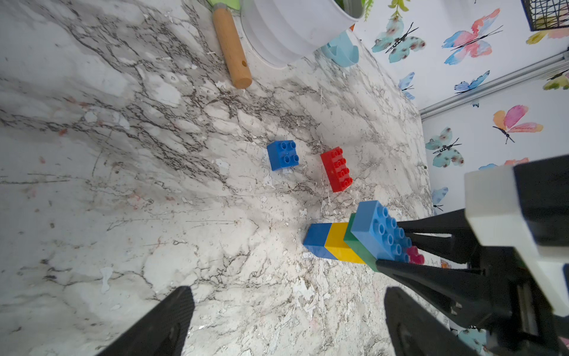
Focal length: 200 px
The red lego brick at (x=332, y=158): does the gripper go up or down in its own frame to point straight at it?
down
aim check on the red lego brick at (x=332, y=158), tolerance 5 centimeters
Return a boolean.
false
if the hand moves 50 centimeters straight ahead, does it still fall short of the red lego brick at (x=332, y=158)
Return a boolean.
false
